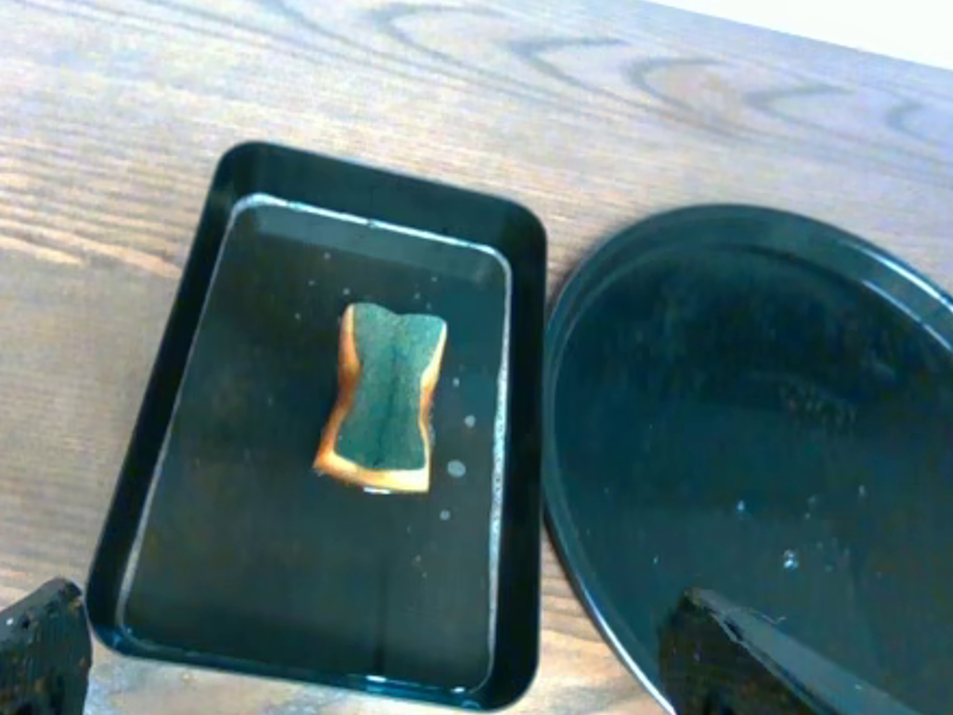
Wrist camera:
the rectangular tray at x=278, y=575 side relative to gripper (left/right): left
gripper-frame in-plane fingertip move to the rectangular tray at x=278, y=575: 4.5 cm left / 15.3 cm down
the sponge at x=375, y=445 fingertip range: 23.7 cm
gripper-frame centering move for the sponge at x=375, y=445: 0.1 cm left / 10.4 cm down
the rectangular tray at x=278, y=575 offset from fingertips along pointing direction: 17.9 cm
